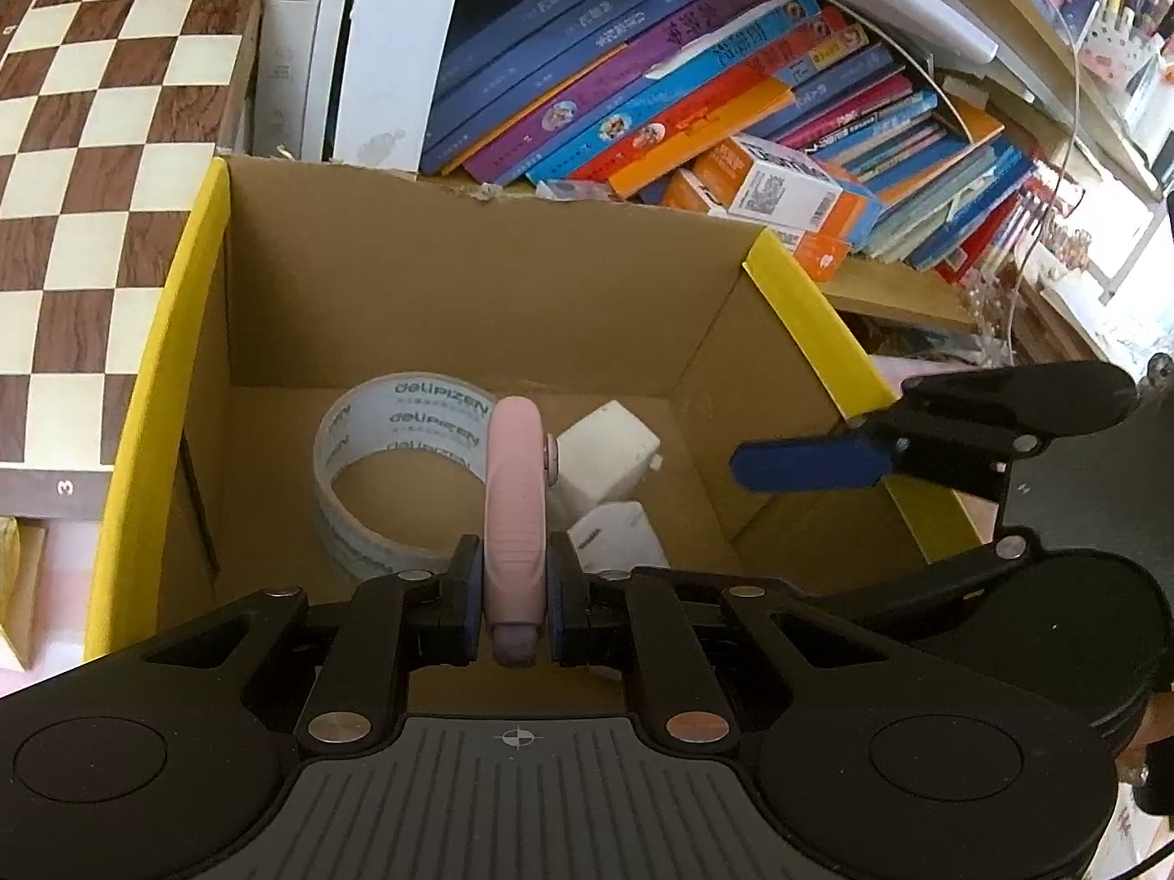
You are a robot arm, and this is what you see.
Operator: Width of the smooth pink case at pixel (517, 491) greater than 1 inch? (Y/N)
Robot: N
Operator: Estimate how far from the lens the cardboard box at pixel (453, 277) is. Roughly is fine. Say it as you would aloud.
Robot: ten inches
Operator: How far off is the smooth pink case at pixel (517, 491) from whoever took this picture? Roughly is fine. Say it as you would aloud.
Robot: six inches
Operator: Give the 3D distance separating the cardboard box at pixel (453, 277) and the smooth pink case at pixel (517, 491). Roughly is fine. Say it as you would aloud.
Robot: five inches
